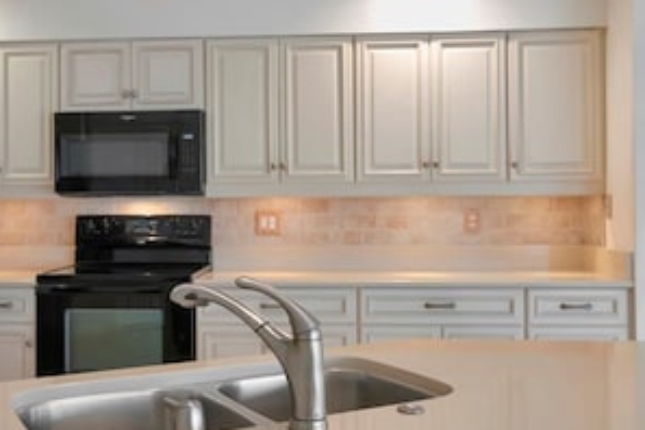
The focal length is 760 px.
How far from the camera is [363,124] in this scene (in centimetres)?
383

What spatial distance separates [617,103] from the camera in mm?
3637

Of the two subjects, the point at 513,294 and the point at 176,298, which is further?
the point at 513,294

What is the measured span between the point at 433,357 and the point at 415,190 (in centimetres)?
218

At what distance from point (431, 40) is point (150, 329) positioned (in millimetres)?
1959

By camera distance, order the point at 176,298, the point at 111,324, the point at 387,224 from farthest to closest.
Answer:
1. the point at 387,224
2. the point at 111,324
3. the point at 176,298

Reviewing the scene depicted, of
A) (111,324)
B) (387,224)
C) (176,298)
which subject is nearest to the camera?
(176,298)

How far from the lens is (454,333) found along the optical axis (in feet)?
11.5

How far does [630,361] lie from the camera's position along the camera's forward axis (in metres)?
1.68

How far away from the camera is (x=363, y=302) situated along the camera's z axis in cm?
355

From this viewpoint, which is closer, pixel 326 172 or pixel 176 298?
pixel 176 298

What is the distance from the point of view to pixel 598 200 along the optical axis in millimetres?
3973

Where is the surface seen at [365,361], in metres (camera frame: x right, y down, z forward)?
(0.09, 0.32, 1.69)

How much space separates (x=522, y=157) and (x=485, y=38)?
617mm

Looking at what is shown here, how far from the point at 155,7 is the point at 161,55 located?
24 cm

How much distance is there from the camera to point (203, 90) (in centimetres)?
382

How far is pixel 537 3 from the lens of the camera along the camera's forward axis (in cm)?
377

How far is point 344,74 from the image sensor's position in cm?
383

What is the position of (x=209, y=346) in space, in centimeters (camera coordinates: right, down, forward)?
(-53, 62, 353)

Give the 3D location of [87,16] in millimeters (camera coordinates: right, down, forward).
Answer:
(-1199, -1013, 3800)

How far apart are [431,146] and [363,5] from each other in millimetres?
776

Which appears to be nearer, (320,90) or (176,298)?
(176,298)

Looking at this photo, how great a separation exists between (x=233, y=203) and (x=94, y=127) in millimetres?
844
